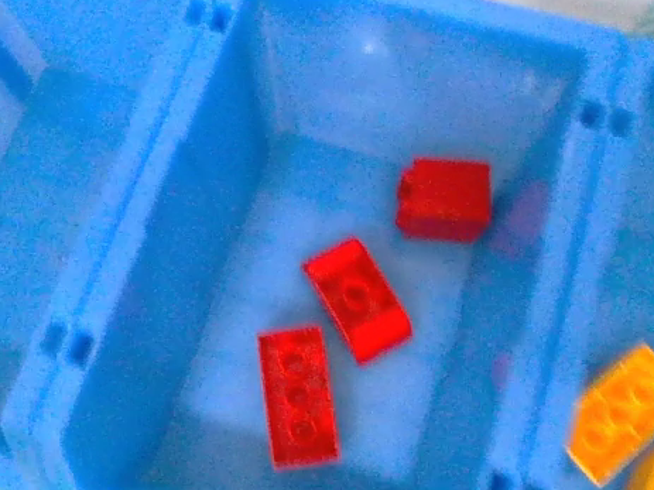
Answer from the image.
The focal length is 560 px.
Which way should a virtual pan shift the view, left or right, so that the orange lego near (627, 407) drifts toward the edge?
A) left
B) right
A
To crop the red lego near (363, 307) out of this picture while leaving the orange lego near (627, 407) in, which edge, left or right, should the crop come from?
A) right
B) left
B
